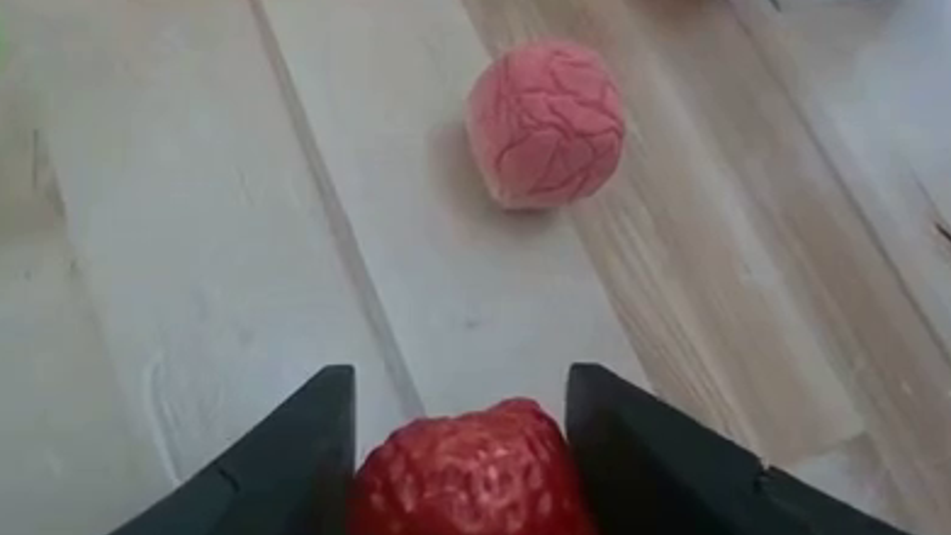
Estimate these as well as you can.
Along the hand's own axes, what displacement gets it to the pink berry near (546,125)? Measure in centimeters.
You'd move 1.5 centimeters right, 3.1 centimeters up and 3.3 centimeters forward.
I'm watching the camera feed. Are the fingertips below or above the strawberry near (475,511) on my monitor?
The fingertips appear above the strawberry near (475,511) in the photo.
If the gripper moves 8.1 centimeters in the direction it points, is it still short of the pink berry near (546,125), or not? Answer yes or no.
no
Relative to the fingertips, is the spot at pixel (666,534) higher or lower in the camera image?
The spot at pixel (666,534) is lower in the camera image.
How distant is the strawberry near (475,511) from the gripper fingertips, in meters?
The strawberry near (475,511) is 0.026 meters away.
